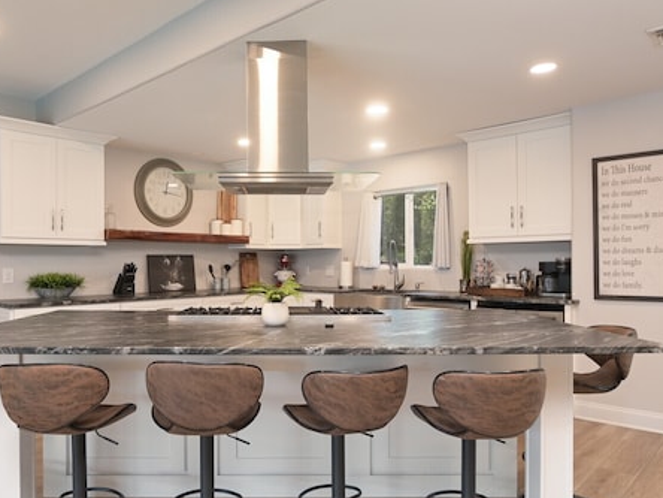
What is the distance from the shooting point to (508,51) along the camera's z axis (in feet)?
10.6

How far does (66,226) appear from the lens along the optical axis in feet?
15.0

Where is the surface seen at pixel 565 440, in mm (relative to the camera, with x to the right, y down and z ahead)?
(1007, 835, 2385)

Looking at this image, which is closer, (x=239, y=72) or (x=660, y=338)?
(x=239, y=72)

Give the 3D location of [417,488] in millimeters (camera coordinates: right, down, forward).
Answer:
(446, 1270, 2818)

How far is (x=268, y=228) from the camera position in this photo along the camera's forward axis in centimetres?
632

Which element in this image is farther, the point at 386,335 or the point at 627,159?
the point at 627,159

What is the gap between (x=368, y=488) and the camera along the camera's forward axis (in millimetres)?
2789

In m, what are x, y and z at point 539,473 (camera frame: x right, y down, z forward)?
(0.90, 0.98, 2.38)

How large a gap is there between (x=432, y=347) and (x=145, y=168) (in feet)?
15.0

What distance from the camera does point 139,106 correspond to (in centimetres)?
399

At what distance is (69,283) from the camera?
180 inches

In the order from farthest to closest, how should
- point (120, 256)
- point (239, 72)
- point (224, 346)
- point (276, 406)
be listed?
point (120, 256)
point (239, 72)
point (276, 406)
point (224, 346)

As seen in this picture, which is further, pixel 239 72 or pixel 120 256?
pixel 120 256

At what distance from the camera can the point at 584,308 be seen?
4482 mm

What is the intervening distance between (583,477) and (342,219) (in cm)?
403

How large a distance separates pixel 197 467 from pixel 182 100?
103 inches

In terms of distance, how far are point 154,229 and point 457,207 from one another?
3.36m

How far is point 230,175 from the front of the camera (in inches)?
114

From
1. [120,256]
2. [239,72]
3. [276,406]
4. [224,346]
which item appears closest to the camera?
[224,346]

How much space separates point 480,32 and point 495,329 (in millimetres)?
1602

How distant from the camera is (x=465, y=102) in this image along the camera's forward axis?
166 inches

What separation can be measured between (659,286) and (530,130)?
1618 millimetres
